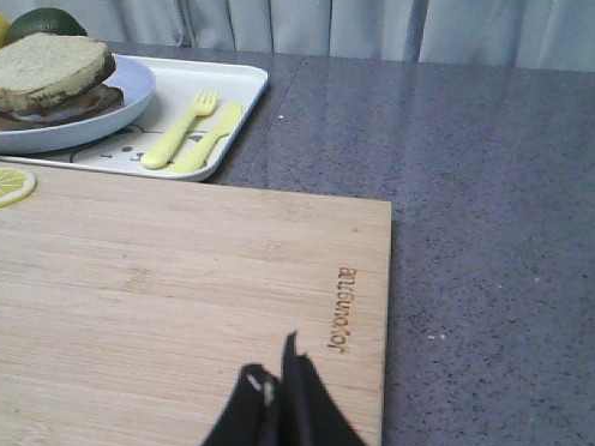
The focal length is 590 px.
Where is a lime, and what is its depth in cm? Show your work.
Position in the image: (50, 19)
Endpoints: (9, 27), (76, 20)
Span in the image = √((76 - 9)² + (27 - 20)²) = 67 px
Actual span ≈ 7.1 cm
Distance = focal length · actual span / span in the image = 590 · 7.1 / 67 = 62.5 cm
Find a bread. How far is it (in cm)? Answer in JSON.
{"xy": [26, 78], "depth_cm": 47.9}
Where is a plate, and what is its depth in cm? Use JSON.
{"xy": [133, 78], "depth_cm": 60.7}
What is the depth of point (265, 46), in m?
0.75
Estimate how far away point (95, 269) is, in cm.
34.8
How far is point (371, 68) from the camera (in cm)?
69.9
